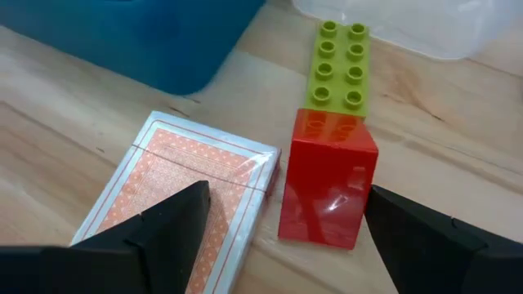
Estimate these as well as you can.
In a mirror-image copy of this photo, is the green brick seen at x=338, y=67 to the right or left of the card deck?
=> left
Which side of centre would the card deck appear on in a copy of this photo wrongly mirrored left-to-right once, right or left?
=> right
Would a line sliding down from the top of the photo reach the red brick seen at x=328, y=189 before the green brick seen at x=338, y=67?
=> no
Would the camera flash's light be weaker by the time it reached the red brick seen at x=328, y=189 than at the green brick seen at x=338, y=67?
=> no
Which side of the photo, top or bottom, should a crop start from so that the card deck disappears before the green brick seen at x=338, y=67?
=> bottom
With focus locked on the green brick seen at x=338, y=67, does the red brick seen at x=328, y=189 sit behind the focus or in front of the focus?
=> in front of the focus
